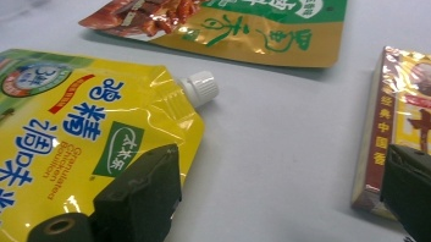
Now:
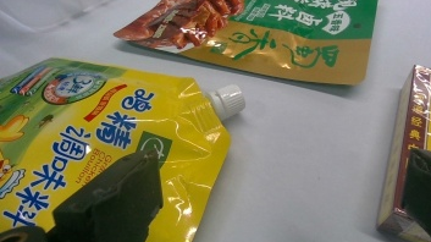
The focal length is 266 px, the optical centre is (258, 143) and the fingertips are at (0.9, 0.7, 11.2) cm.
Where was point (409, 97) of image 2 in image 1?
[379, 77]
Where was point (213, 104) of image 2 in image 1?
[185, 91]
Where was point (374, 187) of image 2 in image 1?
[348, 167]
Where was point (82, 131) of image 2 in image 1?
[47, 124]
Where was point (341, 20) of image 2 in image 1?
[314, 3]
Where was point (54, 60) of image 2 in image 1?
[13, 51]
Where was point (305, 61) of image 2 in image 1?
[279, 46]
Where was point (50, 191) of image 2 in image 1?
[15, 187]
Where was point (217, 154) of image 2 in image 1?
[191, 141]
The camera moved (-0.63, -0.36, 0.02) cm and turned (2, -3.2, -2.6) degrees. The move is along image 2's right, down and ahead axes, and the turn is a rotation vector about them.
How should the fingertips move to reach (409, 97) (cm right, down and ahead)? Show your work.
Match in image 1: (379, 77)
Lens distortion: small
Without the rotation = (379, 77) rotated by (-2, 3.2, 2.6) degrees = (399, 91)
Disparity in x = 399 - 409 = -10 px
Pixels from centre = 399 - 258 = 141 px
Depth = (focal length * move right - pixels from centre * move ahead) / disparity = (266 * (-0.63) - 141 * 0.02) / (-10) = (-167.58 - 2.82) / (-10) = -170.4 / (-10) = 17.0 cm
Right of the camera = (x - centre x) * depth / focal length = (409 - 258) * 17.0 / 266 = 9.7 cm
Down from the camera = (y - centre y) * depth / focal length = (97 - 143) * 17.0 / 266 = -2.9 cm
From the fingertips = (right, down, depth) - fingertips = (9.7, -2.9, 17.0) - (0.9, 0.7, 11.2) = (8.8, -3.6, 5.8) cm
Would closing now pinch that exact spot? no
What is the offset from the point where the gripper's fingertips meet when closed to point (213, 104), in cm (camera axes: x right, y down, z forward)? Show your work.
Match in image 1: (185, 91)
Lens distortion: small
Without the rotation = (185, 91) rotated by (-2, 3.2, 2.6) degrees = (203, 98)
Disparity in x = 203 - 213 = -10 px
Pixels from centre = 203 - 258 = -55 px
Depth = (focal length * move right - pixels from centre * move ahead) / disparity = (266 * (-0.63) - (-55) * 0.02) / (-10) = (-167.58 - (-1.1)) / (-10) = -166.48 / (-10) = 16.6 cm
Right of the camera = (x - centre x) * depth / focal length = (213 - 258) * 16.6 / 266 = -2.8 cm
Down from the camera = (y - centre y) * depth / focal length = (104 - 143) * 16.6 / 266 = -2.4 cm
From the fingertips = (right, down, depth) - fingertips = (-2.8, -2.4, 16.6) - (0.9, 0.7, 11.2) = (-3.7, -3.1, 5.4) cm
Would closing now pinch that exact spot? no
